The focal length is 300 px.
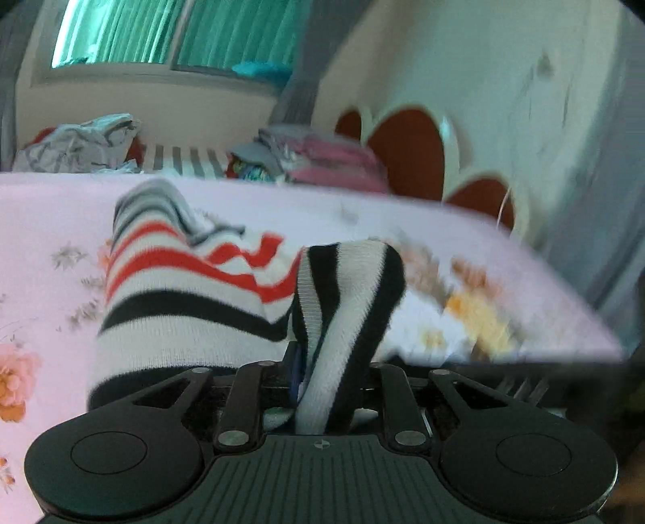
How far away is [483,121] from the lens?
1061 millimetres

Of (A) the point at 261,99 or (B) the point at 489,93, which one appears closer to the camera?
(B) the point at 489,93

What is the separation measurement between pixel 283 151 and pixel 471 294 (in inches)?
35.70

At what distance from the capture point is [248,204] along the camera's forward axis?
46.4cm

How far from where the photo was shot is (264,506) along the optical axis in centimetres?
4.1

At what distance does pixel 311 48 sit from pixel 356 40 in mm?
349

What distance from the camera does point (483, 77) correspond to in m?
1.013

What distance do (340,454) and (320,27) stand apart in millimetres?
1991

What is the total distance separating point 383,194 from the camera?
1144 mm

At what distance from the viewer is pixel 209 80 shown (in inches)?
53.65

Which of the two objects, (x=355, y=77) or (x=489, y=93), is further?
(x=355, y=77)

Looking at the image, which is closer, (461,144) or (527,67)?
(527,67)

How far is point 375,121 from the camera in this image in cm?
154.1

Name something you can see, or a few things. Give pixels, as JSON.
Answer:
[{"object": "pink floral bed sheet", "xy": [61, 210]}]

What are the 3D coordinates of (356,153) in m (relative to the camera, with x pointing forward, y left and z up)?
(1.144, -0.124, 0.509)

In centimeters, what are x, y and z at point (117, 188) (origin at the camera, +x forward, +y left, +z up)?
(36.8, 32.2, 14.0)

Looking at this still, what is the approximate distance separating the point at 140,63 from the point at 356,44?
4.378 ft

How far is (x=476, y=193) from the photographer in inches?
42.06
